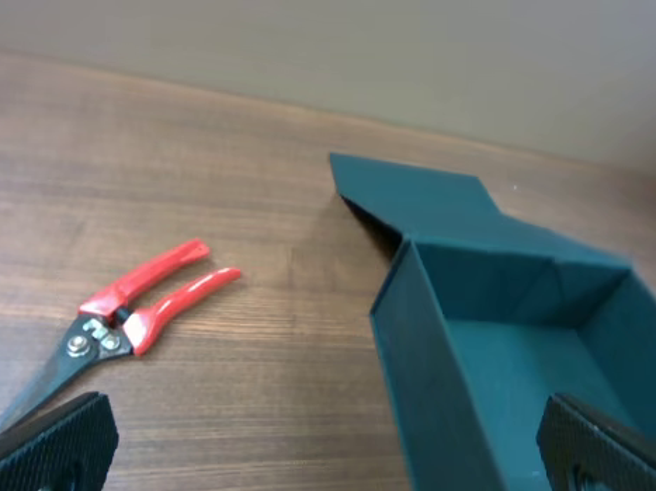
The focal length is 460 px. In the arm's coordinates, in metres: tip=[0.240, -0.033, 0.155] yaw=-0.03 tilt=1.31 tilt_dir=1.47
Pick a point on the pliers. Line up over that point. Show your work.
Pliers: at (113, 331)
Going straight down, the gripper lands: below the picture
Offset right in the picture ≈ -0.094 m
Offset up in the picture ≈ 0.126 m
Picture right, in the arm's axes = (cos(yaw), sin(yaw)) = (cos(-0.03), sin(-0.03)) = (1.000, -0.030)
Picture up, in the arm's axes = (-sin(yaw), cos(yaw)) = (0.030, 1.000)
Move = offset right × picture right + offset up × picture up = -0.094 × (1.000, -0.030) + 0.126 × (0.030, 1.000) = (-0.090, 0.129) m
Goal = tip + move = (0.240, -0.033) + (-0.090, 0.129) = (0.150, 0.096) m
Distance to move = √((-0.090)² + 0.129²) = 0.157 m
Lined up to begin with (within 0.02 m)? 0.157 ≥ 0.02, so no
